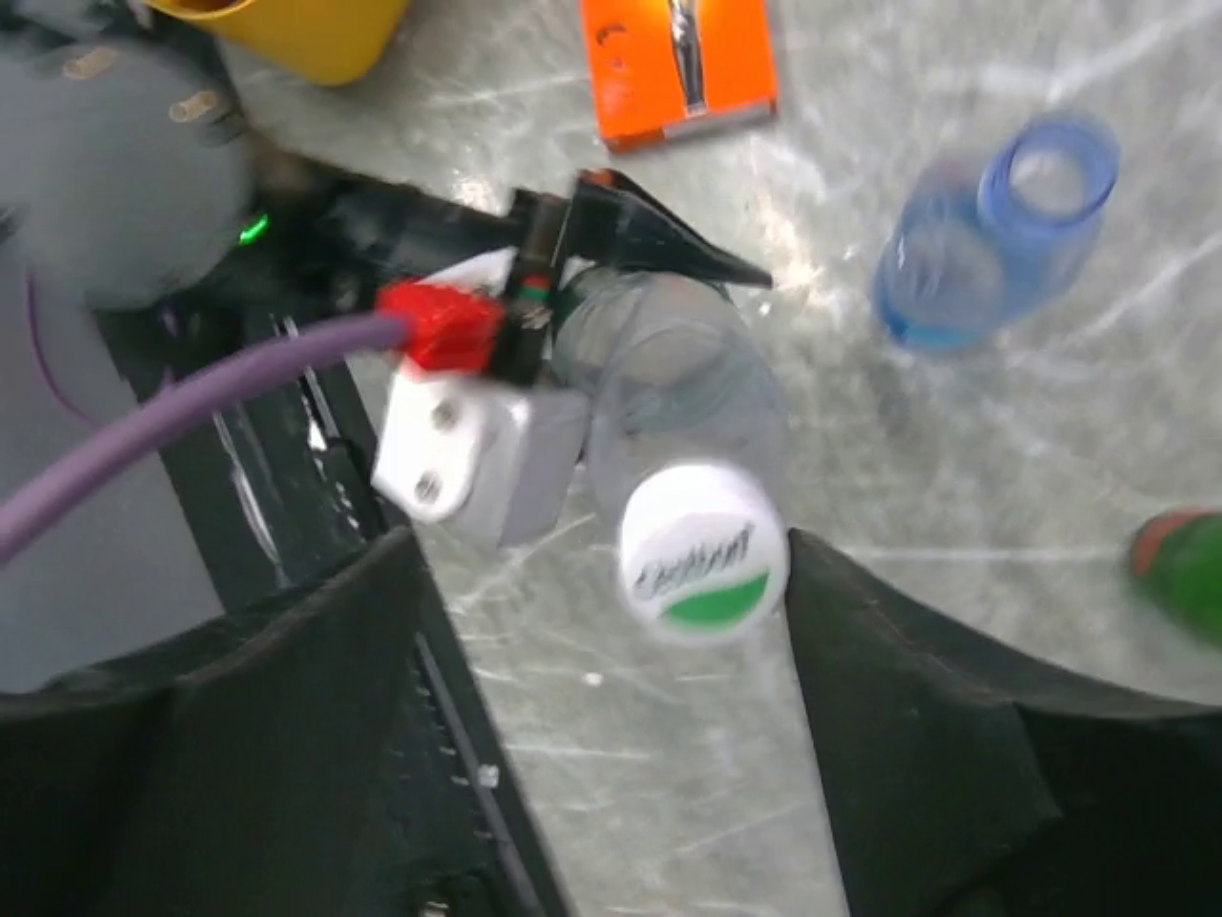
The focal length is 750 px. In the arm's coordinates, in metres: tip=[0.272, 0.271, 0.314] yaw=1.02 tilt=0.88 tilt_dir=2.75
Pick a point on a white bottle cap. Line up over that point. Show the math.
White bottle cap: at (701, 572)
Where the gripper would land: (716, 479)
Error right in the picture ~ 0.021 m
Error up in the picture ~ -0.002 m
Picture right, in the arm's axes = (cos(yaw), sin(yaw)) = (cos(1.02), sin(1.02)) = (0.523, 0.852)
Picture up, in the arm's axes = (-sin(yaw), cos(yaw)) = (-0.852, 0.523)
Move = error right * picture right + error up * picture up = 0.021 * (0.523, 0.852) + (-0.002) * (-0.852, 0.523) = (0.013, 0.017) m
Target = tip + move = (0.272, 0.271) + (0.013, 0.017) = (0.285, 0.288) m
Length of the move = sqrt(0.013**2 + 0.017**2) = 0.021 m
Lined up before moving (within 0.02 m)? 0.021 >= 0.02, so no
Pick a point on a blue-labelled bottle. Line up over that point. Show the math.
Blue-labelled bottle: at (995, 237)
Where the gripper would land: (716, 479)
Error right in the picture ~ 0.099 m
Error up in the picture ~ 0.082 m
Picture right, in the arm's axes = (cos(yaw), sin(yaw)) = (cos(1.02), sin(1.02)) = (0.523, 0.852)
Picture up, in the arm's axes = (-sin(yaw), cos(yaw)) = (-0.852, 0.523)
Move = error right * picture right + error up * picture up = 0.099 * (0.523, 0.852) + 0.082 * (-0.852, 0.523) = (-0.018, 0.127) m
Target = tip + move = (0.272, 0.271) + (-0.018, 0.127) = (0.254, 0.398) m
Length of the move = sqrt((-0.018)**2 + 0.127**2) = 0.128 m
Lined up before moving (within 0.02 m)? 0.128 >= 0.02, so no
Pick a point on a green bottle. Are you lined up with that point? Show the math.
Green bottle: at (1177, 545)
Where the gripper would land: (716, 479)
Error right in the picture ~ 0.220 m
Error up in the picture ~ -0.027 m
Picture right, in the arm's axes = (cos(yaw), sin(yaw)) = (cos(1.02), sin(1.02)) = (0.523, 0.852)
Picture up, in the arm's axes = (-sin(yaw), cos(yaw)) = (-0.852, 0.523)
Move = error right * picture right + error up * picture up = 0.220 * (0.523, 0.852) + (-0.027) * (-0.852, 0.523) = (0.138, 0.173) m
Target = tip + move = (0.272, 0.271) + (0.138, 0.173) = (0.410, 0.444) m
Length of the move = sqrt(0.138**2 + 0.173**2) = 0.221 m
Lined up (within 0.02 m)? 0.221 >= 0.02, so no
